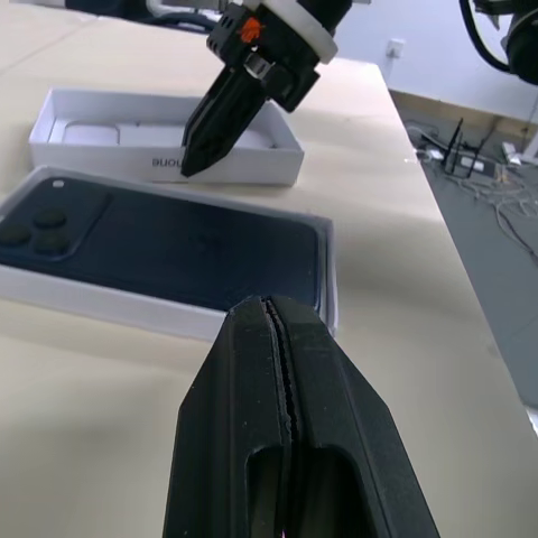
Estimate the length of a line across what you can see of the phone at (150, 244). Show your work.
Physical size ≈ 15.6 cm
Edge pixels: (5, 217), (320, 277)
Apparent size = √((320 - 5)² + (277 - 217)²) = 321 px
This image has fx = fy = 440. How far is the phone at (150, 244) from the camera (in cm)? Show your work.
Depth = focal length · physical size / apparent size = 440 · 15.6 / 321 = 21.4 cm
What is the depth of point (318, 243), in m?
0.24
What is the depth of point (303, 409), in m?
0.06
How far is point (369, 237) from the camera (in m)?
0.28
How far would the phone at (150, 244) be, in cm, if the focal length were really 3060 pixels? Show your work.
Depth = focal length · physical size / apparent size = 3060 · 15.6 / 321 = 148.7 cm
